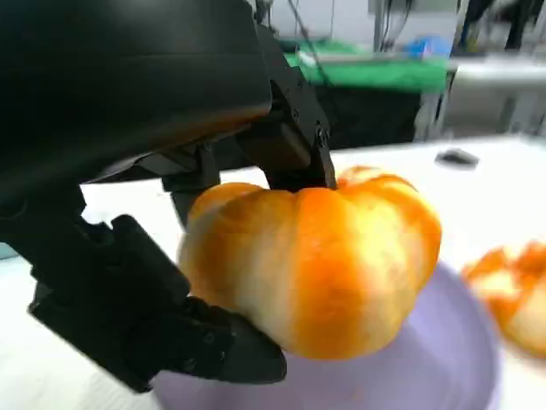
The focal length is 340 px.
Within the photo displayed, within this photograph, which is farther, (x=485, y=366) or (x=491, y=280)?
(x=491, y=280)

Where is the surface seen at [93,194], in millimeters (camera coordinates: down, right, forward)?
(-13, -221, 423)

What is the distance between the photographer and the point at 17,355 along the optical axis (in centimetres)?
20.8

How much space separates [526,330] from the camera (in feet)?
0.637

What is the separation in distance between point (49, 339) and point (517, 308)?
29.1 cm

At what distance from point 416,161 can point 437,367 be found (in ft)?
1.235

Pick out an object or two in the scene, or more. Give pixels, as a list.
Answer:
- bread (312,258)

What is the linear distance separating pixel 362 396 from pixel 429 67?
2.715 feet

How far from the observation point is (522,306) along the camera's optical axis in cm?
19.7

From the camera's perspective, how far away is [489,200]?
1.298ft

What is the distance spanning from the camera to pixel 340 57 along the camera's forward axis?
86.3 cm

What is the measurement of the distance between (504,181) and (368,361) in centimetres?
37.8

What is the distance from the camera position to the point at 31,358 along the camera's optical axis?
0.207m

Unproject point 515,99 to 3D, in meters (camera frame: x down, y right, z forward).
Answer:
(-0.326, 0.746, 1.035)

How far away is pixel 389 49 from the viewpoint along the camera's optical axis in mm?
1418

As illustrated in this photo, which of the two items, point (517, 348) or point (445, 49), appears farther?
point (445, 49)

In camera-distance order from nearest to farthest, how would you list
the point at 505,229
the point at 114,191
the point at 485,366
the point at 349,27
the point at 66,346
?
1. the point at 485,366
2. the point at 66,346
3. the point at 505,229
4. the point at 114,191
5. the point at 349,27

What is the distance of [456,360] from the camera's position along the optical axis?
7.41 inches
